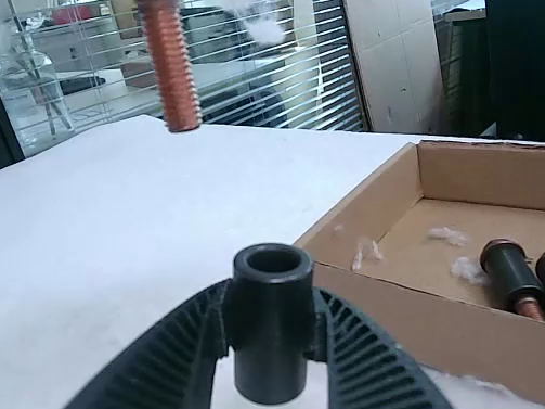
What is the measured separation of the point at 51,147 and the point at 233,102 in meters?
0.47

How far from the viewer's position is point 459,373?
7.59 inches

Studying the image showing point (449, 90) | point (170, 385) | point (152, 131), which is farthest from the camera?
point (449, 90)

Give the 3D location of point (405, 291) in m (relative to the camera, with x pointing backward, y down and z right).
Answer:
(-0.192, 0.034, 0.053)

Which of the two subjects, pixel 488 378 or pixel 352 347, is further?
pixel 488 378

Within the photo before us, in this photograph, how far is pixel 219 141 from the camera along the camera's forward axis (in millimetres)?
592

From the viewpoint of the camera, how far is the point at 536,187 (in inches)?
11.69

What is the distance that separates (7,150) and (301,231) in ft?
1.56

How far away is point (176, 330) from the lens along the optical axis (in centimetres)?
10.7

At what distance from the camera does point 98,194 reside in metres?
0.49

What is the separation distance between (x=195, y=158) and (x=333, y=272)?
1.171 feet

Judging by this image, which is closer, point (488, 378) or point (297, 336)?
point (297, 336)

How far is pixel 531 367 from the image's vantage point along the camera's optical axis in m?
0.17

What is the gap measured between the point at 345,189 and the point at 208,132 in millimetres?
294

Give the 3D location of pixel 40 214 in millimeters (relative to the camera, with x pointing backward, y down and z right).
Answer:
(-465, 9, -217)

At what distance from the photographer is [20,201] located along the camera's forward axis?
509 millimetres

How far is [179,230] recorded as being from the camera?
37.9 centimetres

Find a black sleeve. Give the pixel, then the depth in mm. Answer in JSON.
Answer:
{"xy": [271, 319], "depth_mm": 112}
